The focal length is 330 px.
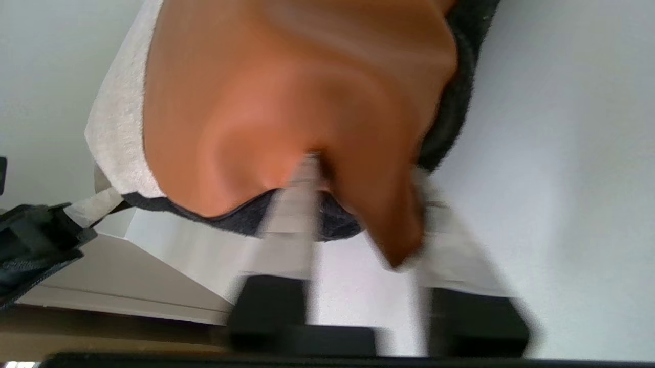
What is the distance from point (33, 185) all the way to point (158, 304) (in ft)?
0.847

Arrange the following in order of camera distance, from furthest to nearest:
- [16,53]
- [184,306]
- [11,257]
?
1. [184,306]
2. [16,53]
3. [11,257]

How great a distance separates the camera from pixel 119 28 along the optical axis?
1.523 ft

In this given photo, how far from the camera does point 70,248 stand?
1.108 ft

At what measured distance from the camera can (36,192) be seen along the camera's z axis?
415 millimetres

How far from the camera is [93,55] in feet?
1.460

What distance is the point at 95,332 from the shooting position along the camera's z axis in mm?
598

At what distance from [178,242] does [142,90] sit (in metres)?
0.205

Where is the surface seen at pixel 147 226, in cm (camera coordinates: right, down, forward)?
(-24.7, 5.4, 43.9)

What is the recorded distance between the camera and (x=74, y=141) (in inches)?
17.22

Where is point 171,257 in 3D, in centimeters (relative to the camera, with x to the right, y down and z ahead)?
(-17.7, 7.9, 36.1)

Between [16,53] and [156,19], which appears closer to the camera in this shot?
[156,19]

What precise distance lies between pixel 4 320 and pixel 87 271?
18.7 centimetres

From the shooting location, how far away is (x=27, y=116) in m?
0.402

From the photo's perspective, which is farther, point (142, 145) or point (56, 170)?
point (56, 170)

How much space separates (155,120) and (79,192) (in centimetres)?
35.3

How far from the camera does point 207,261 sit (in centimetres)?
30.6

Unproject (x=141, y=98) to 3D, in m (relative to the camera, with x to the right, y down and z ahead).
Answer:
(-0.121, -0.056, 0.207)

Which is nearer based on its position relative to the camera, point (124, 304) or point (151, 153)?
point (151, 153)

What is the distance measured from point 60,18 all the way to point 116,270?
35.6 centimetres

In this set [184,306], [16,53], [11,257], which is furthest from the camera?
[184,306]

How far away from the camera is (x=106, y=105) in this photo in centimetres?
24.4

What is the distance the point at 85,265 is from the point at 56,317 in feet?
0.645
